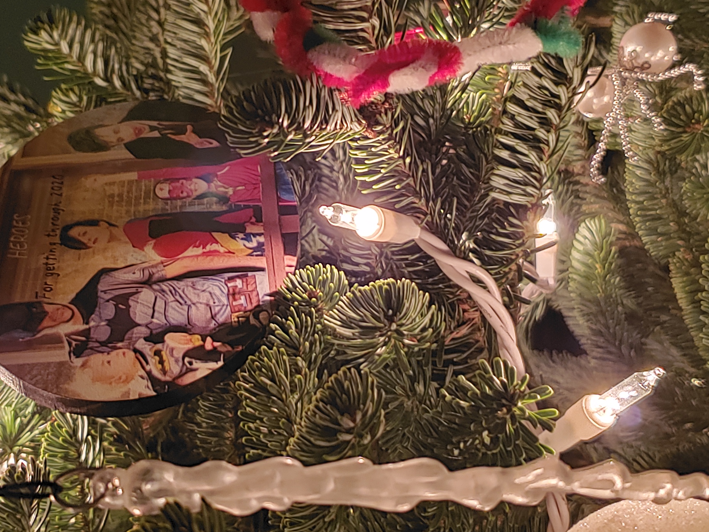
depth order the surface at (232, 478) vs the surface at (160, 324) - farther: the surface at (160, 324)
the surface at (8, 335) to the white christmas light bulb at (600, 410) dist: 14.4cm
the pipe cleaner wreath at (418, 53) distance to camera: 19.7cm
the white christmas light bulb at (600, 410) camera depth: 20.8cm
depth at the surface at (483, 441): 19.7cm
